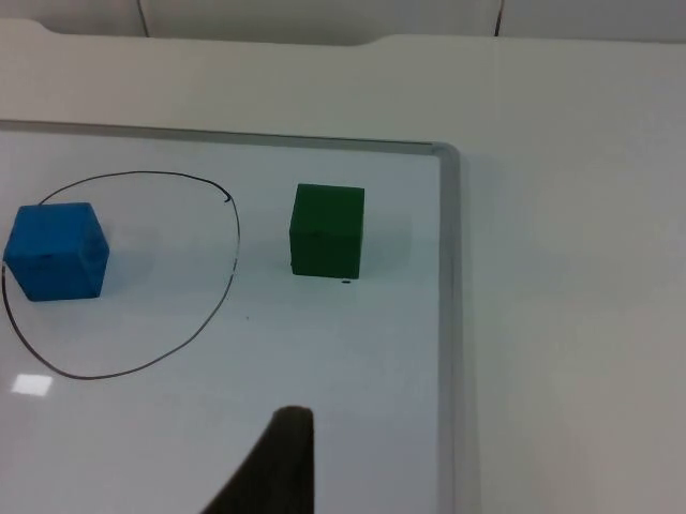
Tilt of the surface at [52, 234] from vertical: 88°
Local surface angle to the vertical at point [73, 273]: 1°
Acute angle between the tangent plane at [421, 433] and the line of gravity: 89°
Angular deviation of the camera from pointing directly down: 43°
